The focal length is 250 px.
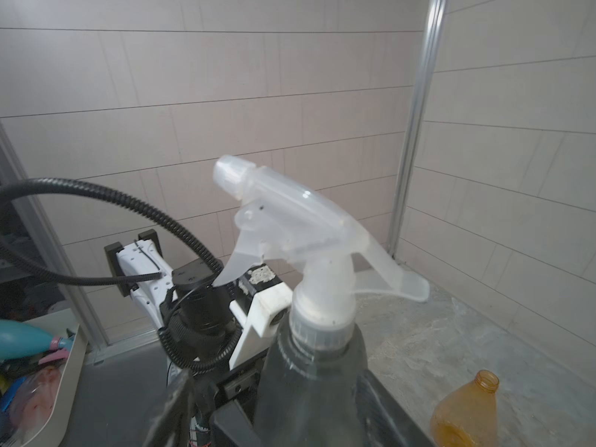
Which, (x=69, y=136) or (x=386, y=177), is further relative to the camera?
(x=386, y=177)

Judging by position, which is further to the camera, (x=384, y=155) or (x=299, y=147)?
(x=384, y=155)

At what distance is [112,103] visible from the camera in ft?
1.606

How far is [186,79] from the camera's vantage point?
1.758ft

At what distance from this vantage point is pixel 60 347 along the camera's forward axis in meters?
0.562

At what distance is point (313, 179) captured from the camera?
2.517 feet

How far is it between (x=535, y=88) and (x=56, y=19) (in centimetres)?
93.9

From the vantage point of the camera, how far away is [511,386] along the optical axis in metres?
0.575

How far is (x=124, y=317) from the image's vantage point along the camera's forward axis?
25.07 inches

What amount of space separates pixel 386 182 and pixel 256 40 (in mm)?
567

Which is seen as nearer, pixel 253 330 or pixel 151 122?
pixel 253 330

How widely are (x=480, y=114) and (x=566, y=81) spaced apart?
0.482ft

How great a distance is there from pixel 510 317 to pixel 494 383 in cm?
41.2

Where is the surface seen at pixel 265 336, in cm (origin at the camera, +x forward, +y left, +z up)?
(18.5, 2.6, -8.0)

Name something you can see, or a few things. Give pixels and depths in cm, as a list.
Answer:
- white tray (69,391): 49.4 cm

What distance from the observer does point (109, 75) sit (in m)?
0.474

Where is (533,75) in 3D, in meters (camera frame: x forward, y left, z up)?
(0.594, -0.488, 0.286)

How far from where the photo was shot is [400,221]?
38.20 inches
